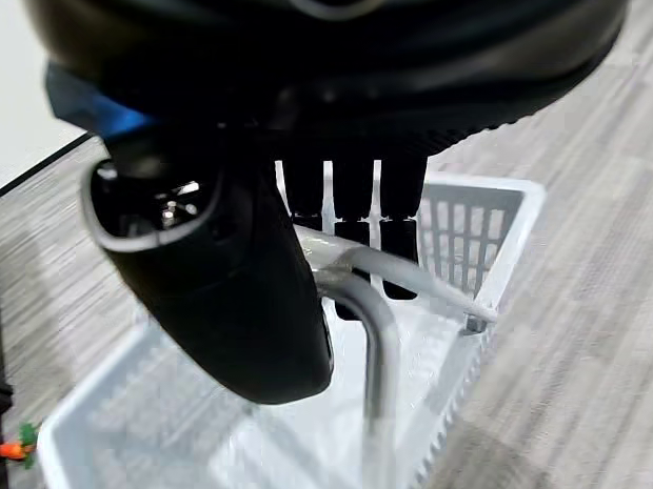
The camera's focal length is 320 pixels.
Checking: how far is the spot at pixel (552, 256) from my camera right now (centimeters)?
The depth of the spot at pixel (552, 256) is 71.0 cm.
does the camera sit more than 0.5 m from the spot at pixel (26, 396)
yep
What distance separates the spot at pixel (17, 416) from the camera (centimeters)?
From the viewpoint of this photo, the spot at pixel (17, 416) is 94.1 cm away.
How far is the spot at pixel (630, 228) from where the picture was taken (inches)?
The spot at pixel (630, 228) appears at a camera distance of 27.2 in.
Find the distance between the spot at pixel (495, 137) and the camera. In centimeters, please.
From where the picture was taken, the spot at pixel (495, 137) is about 105.9 cm away.
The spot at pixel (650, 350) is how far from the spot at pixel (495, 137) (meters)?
In the real scene, the spot at pixel (495, 137) and the spot at pixel (650, 350) are separated by 0.752 m, point to point.
